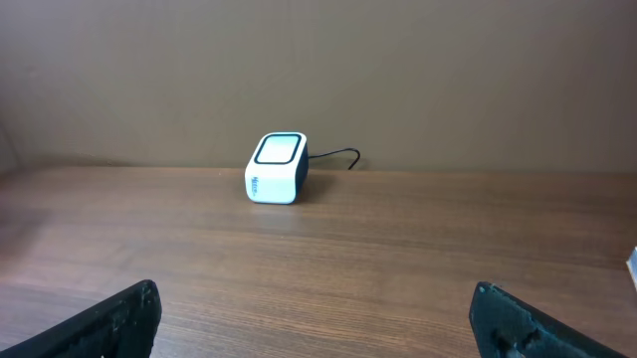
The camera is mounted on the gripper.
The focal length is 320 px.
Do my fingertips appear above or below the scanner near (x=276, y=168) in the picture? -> In the picture, the fingertips are below the scanner near (x=276, y=168).
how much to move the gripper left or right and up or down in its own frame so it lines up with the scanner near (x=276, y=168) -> You'd move 0.067 metres left and 0.133 metres down.
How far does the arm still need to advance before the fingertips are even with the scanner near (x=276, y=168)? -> Roughly 0.414 metres ahead of the tips.
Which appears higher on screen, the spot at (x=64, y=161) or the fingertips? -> The spot at (x=64, y=161) is higher in the 2D image.
